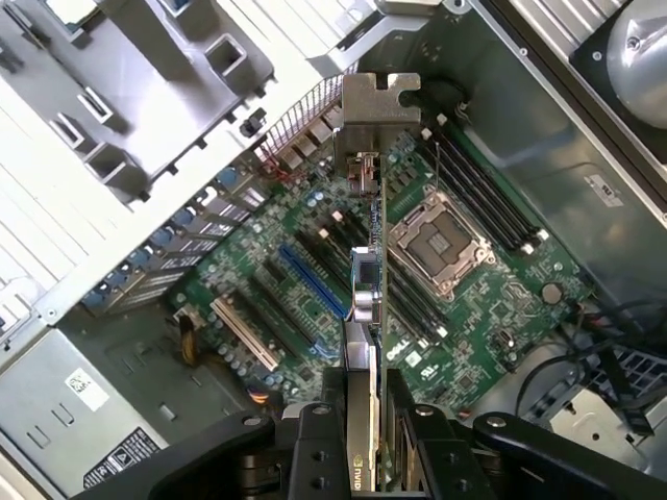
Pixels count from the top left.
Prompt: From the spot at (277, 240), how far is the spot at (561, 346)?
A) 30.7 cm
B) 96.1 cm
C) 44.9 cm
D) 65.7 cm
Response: A

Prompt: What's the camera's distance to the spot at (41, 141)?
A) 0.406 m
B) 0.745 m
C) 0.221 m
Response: A

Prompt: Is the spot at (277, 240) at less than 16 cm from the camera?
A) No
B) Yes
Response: A

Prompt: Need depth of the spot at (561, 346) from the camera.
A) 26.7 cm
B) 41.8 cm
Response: B

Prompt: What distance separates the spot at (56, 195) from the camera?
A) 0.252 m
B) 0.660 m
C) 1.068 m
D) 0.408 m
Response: D

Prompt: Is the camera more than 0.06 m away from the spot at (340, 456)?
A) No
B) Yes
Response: B

